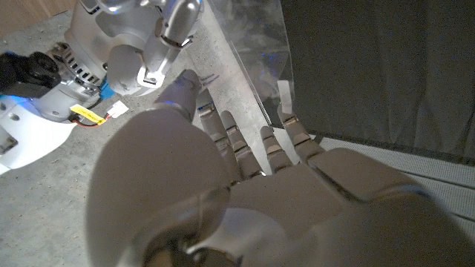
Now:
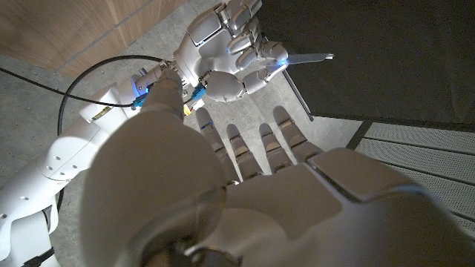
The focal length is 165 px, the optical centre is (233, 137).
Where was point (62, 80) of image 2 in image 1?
out of view
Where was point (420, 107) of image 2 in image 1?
[364, 127]
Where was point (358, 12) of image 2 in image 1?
[318, 29]
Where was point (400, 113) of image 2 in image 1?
[348, 130]
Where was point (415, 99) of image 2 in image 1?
[361, 119]
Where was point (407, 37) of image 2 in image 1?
[357, 60]
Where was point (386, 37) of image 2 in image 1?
[340, 57]
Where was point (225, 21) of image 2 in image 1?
out of view
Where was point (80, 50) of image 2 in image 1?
out of view
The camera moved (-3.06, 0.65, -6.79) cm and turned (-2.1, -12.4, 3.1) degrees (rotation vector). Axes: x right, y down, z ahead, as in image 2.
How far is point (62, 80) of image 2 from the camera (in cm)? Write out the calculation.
Match in image 1: out of view, so can't triangulate
Depth ~ 62.6 cm
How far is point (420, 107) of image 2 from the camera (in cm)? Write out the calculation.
Match in image 1: (364, 127)
Lens distortion: small
Corrected for the turn = (364, 127) rotated by (2.1, 12.4, -3.1) degrees = (435, 108)
Parallax in x = 435 - 420 = 15 px
Pixels from centre = 435 - 233 = 202 px
Depth = (focal length * move right - pixels from centre * move ahead) / parallax = (165 * (-3.06) - 202 * (-6.79)) / 15 = (-504.9 - (-1371.58)) / 15 = 866.68 / 15 = 57.8 cm
